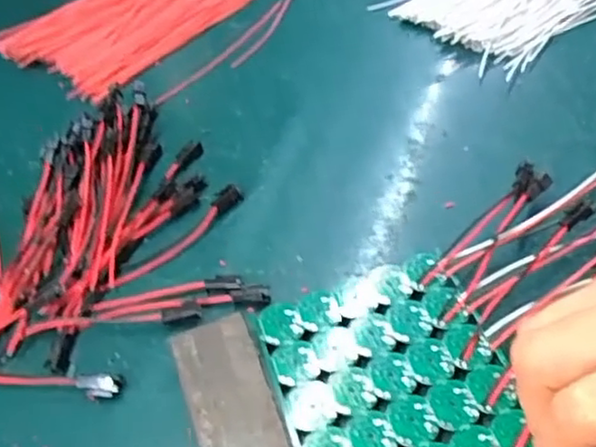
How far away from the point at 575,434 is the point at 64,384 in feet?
0.72

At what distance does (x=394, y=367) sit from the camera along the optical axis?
285 mm

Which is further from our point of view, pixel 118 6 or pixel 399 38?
pixel 118 6

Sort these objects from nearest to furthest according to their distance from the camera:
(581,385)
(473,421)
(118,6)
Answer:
(581,385) → (473,421) → (118,6)

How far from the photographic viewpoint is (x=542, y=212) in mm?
324

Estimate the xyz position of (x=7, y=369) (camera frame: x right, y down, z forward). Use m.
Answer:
(-0.135, 0.068, 0.317)

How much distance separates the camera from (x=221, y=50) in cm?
46.5

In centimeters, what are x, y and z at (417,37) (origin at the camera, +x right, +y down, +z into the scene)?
(8.1, -12.5, 44.3)

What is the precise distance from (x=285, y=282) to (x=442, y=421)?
0.336 feet

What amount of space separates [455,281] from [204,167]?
0.17 meters

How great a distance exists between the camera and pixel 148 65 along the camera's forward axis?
46.2cm

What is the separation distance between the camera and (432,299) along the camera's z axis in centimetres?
30.4

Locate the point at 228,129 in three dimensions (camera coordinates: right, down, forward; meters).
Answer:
(-0.043, -0.058, 0.412)

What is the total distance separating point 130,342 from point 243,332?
6.2 cm

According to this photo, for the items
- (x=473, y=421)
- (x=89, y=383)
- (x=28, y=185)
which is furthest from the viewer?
(x=28, y=185)

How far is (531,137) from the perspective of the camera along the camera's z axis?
0.37 m

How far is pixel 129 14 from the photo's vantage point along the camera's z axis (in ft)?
1.61

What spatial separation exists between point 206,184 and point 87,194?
0.212 feet

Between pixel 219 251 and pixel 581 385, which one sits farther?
pixel 219 251

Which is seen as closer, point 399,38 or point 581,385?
point 581,385

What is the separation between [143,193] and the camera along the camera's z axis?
1.248 feet

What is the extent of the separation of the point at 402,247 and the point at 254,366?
0.314 ft

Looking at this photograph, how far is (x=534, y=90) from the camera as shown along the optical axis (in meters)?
0.40
